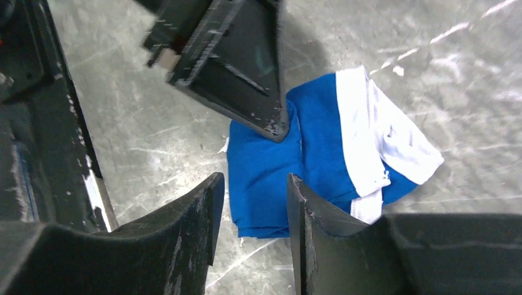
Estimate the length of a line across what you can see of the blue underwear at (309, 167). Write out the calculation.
Actual size ≈ 13.9 cm
Opposite edges: (230, 209), (407, 116)
Size in the image = √((407 - 230)² + (209 - 116)²) = 200 px
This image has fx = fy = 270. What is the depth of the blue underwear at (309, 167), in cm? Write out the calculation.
Distance from the camera = focal length × actual size / size in the image = 270 × 13.9 / 200 = 18.8 cm
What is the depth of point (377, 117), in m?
0.18
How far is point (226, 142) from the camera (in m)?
0.21
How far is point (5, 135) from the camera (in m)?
0.24
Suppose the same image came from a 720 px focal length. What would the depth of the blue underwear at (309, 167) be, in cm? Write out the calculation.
Distance from the camera = focal length × actual size / size in the image = 720 × 13.9 / 200 = 50.0 cm
